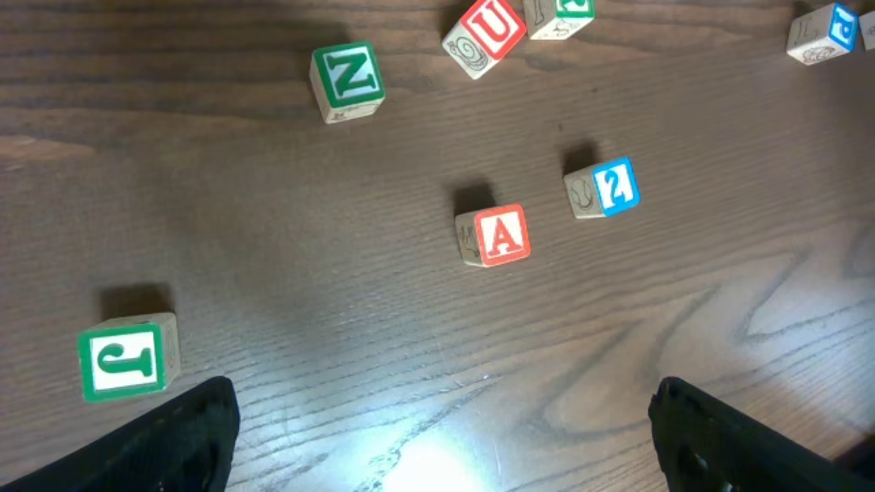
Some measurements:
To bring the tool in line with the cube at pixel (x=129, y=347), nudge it left.
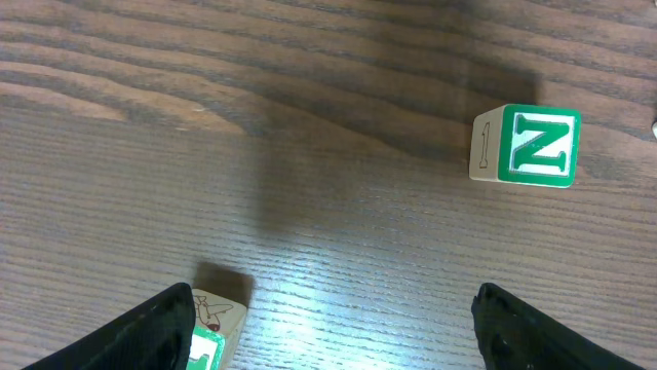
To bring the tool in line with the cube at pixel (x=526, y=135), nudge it right.
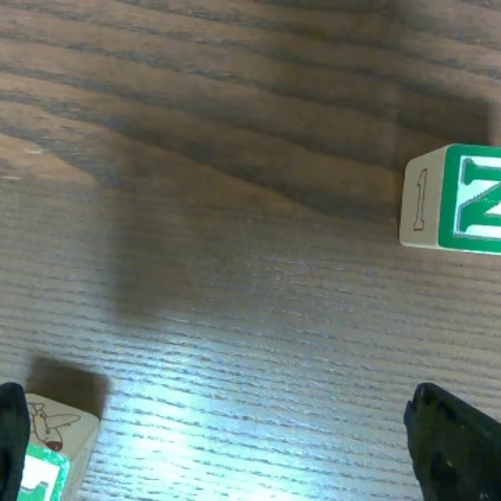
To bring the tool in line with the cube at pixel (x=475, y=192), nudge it right.
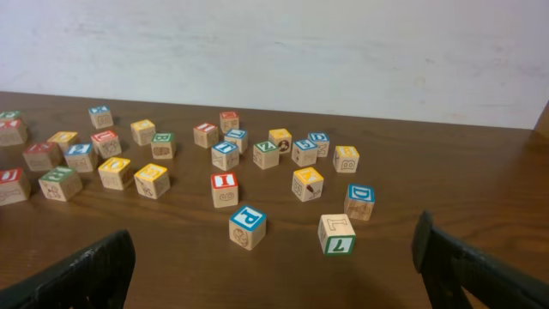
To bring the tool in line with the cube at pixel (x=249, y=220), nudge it left.
